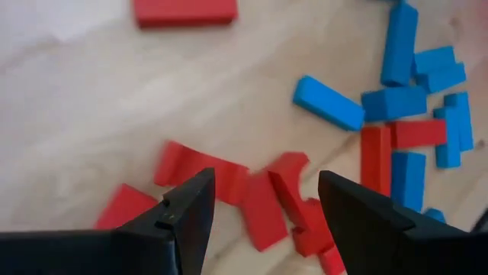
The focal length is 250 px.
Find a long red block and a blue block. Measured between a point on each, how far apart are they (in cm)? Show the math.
Long red block: at (415, 133), depth ≈ 27.6 cm
Blue block: at (316, 98), depth ≈ 22.4 cm
Gap across the image ≈ 13.1 cm
Depth gap = 27.6 - 22.4 = 5.2 cm
Total distance = √(gap across the image² + depth gap²) = √(13.1² + 5.2²) = 14.1 cm
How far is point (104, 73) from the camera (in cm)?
17.1
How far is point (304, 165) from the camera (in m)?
0.199
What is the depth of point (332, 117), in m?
0.235
